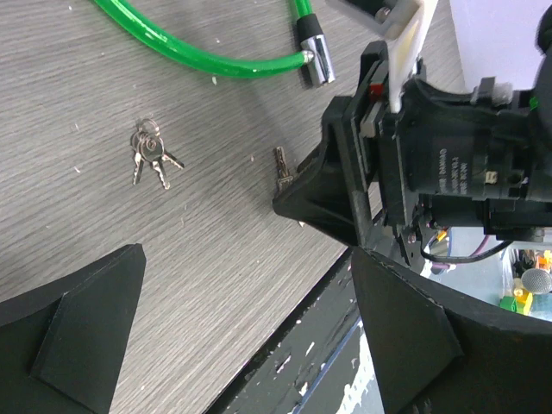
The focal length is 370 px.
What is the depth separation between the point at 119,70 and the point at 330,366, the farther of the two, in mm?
Approximately 134 mm
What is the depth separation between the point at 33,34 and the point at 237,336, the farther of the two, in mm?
Approximately 91 mm
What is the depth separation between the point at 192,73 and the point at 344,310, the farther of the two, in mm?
Approximately 120 mm
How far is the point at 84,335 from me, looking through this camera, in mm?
Approximately 94 mm
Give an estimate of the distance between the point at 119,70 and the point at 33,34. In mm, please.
Approximately 45 mm
